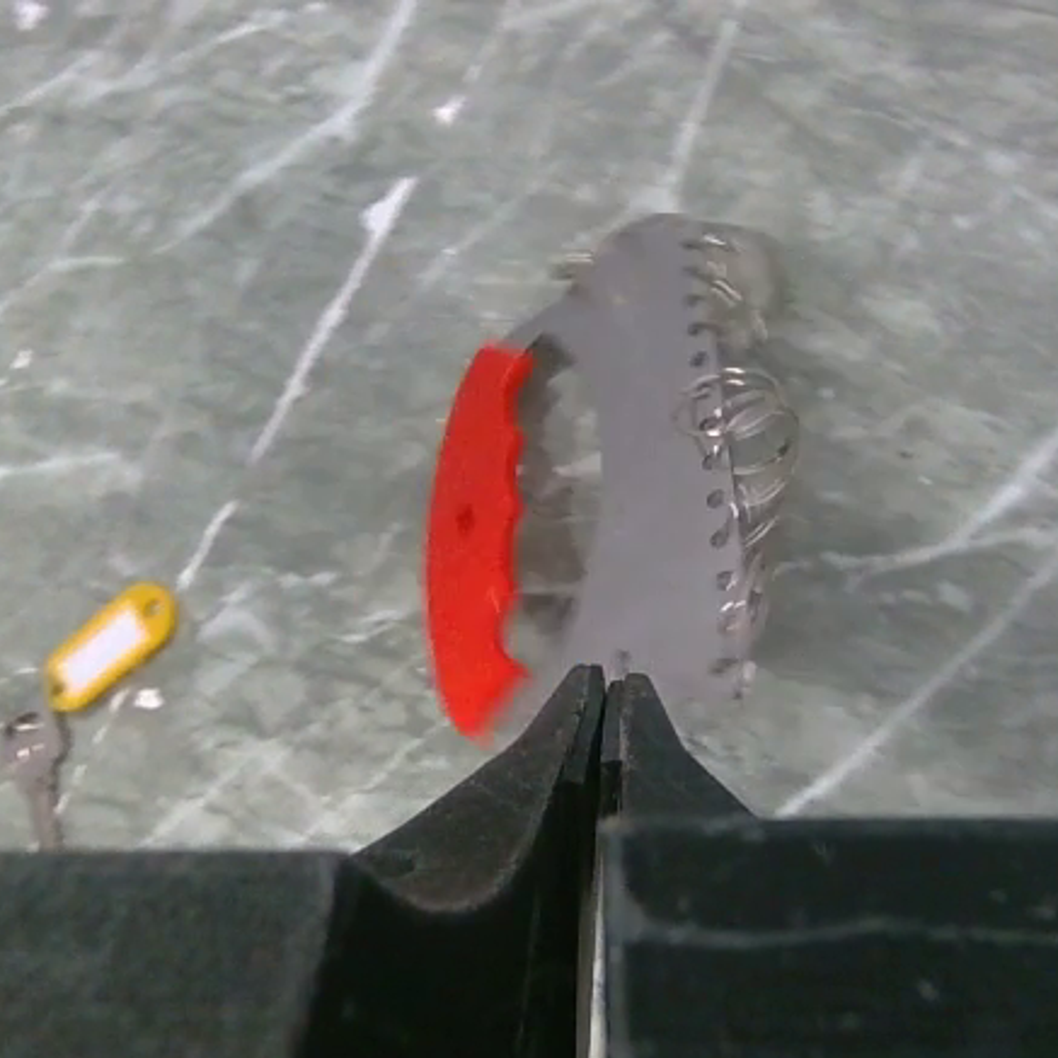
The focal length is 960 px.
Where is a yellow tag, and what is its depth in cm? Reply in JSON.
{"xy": [131, 628], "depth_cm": 28.3}
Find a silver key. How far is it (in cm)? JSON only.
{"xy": [35, 744], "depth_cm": 28.7}
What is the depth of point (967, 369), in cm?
24.3
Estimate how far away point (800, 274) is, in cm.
25.8
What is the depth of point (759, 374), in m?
0.24
